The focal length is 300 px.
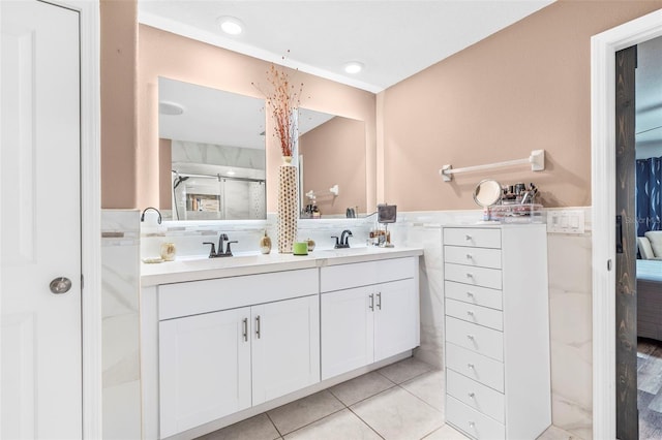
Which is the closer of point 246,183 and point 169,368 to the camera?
point 169,368

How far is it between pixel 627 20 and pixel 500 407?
199 cm

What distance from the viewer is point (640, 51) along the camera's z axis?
181cm

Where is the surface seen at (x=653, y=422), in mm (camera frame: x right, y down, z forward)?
(1727, 1090, 1619)

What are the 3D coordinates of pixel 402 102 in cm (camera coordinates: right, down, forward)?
(63, -104, 266)

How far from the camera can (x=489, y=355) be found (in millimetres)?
1551

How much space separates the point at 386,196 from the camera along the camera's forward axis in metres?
2.87

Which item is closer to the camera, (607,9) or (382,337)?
(607,9)

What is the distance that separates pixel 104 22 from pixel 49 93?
1.27 feet

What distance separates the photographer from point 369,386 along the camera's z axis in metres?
2.08

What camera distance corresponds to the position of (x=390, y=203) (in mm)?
2814

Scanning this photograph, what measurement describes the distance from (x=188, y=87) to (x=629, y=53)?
8.26ft

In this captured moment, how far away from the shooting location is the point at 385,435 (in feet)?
5.34

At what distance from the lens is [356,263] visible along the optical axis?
79.4 inches

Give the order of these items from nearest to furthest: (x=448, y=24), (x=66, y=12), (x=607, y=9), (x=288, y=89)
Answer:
(x=66, y=12)
(x=607, y=9)
(x=448, y=24)
(x=288, y=89)

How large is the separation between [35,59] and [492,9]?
88.8 inches

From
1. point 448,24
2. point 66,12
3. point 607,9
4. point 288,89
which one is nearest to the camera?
point 66,12

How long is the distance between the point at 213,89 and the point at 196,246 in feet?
3.60

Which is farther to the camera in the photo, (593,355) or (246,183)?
(246,183)

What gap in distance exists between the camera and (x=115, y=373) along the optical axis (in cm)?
128

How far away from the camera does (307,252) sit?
2.11 m

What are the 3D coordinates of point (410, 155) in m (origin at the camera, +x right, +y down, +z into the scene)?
(0.68, -0.56, 2.61)

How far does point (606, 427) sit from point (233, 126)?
2.79m
